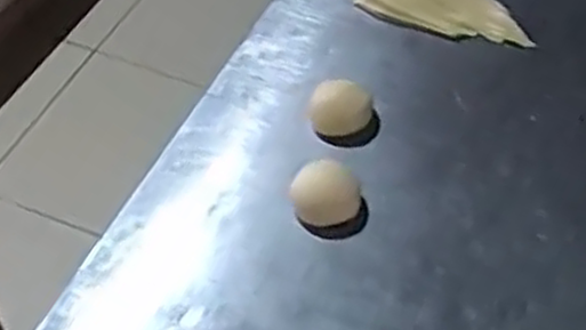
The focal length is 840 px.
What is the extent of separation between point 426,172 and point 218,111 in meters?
0.176

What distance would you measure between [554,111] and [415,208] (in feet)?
0.506

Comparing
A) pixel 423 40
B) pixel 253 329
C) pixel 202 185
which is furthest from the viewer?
pixel 423 40

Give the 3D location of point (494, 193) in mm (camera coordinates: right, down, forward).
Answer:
(156, 22, 640)

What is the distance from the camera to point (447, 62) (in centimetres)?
71.4

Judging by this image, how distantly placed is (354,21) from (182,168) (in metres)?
0.208

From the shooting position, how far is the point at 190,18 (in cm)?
181.9

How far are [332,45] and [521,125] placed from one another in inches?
6.88

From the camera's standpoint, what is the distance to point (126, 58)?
1.799 meters

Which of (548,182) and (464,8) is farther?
(464,8)

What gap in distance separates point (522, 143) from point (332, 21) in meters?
0.200

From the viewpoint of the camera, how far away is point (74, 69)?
6.013ft

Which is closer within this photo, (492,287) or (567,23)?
(492,287)

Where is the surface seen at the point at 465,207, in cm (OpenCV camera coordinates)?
(13.3, 3.3, 63.7)

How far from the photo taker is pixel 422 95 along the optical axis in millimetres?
691

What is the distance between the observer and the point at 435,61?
2.343ft

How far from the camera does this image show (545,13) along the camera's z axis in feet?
2.523

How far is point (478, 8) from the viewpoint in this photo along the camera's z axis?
28.64 inches

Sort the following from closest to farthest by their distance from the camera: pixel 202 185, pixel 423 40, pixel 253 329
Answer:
pixel 253 329, pixel 202 185, pixel 423 40

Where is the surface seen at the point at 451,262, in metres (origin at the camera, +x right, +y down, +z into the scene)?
(0.117, 0.071, 0.613)

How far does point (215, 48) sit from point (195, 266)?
1.240 m

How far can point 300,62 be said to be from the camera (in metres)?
0.708

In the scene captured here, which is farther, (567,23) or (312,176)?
(567,23)
